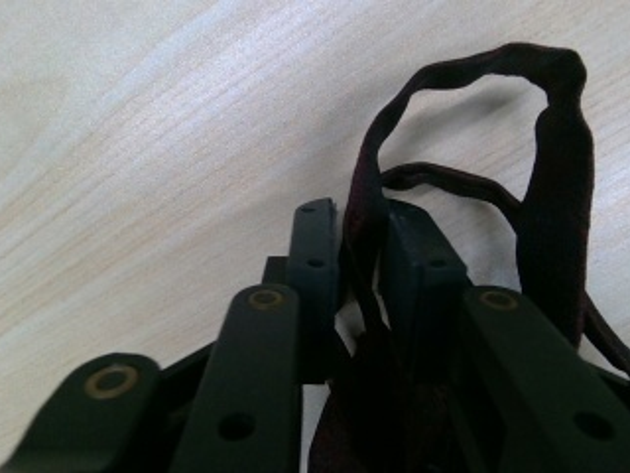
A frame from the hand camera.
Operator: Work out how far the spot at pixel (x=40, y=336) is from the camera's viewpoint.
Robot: 13.0 cm
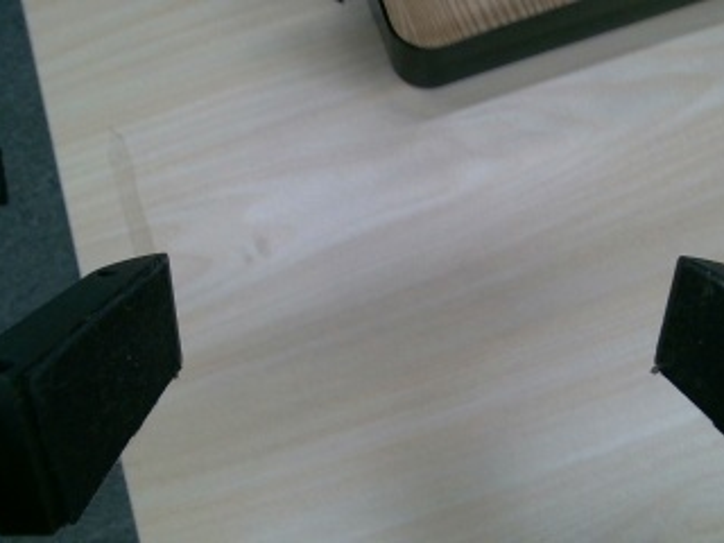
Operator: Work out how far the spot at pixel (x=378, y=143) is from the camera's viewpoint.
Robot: 22.6 cm
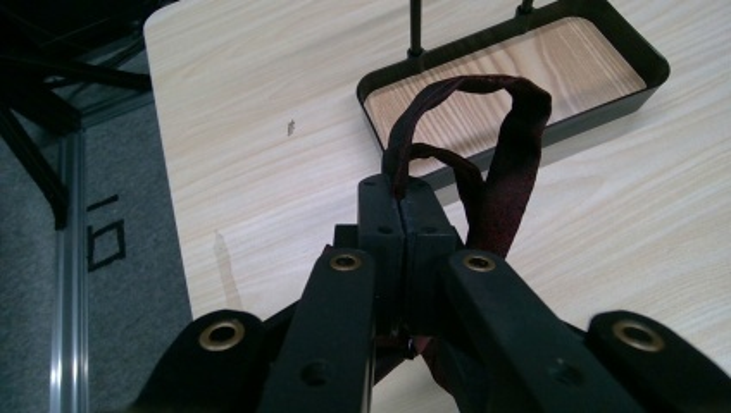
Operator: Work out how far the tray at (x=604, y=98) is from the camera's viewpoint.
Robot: 26.9 cm
